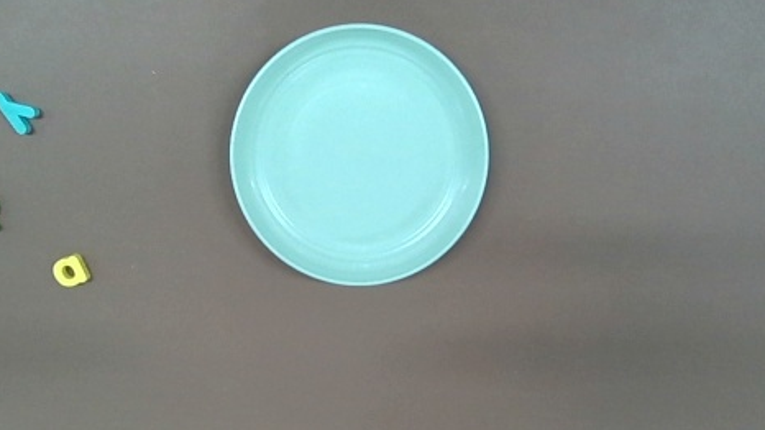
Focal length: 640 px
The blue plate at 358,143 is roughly 19.8 cm across.
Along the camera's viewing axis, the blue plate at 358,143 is 50.3 cm out.
